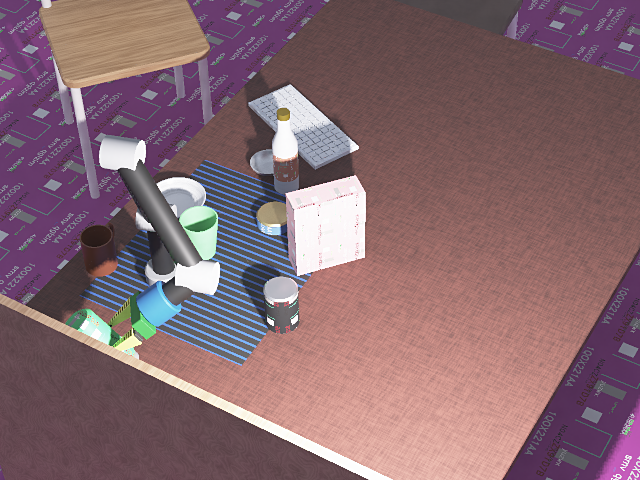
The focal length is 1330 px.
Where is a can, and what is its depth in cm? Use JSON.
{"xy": [272, 218], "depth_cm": 307.9}
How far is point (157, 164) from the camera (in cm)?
422.7
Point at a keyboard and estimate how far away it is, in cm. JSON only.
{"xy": [306, 126], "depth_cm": 334.1}
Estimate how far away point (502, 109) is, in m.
3.397
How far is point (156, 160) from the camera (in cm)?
424.1
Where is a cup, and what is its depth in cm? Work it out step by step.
Position in the image: (201, 229)
Opposite edges: (191, 207), (215, 246)
Apparent size = sqrt((215 - 191)^2 + (246 - 207)^2) = 46 px
Physical size ≈ 10.3 cm
Depth = focal length * physical size / apparent size = 1330 * 10.3 / 46 = 297.8 cm
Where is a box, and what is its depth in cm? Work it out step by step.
Position in the image: (326, 225)
Opposite edges: (288, 235), (364, 215)
Apparent size = sqrt((364 - 288)^2 + (235 - 215)^2) = 79 px
Physical size ≈ 17.4 cm
Depth = focal length * physical size / apparent size = 1330 * 17.4 / 79 = 292.9 cm
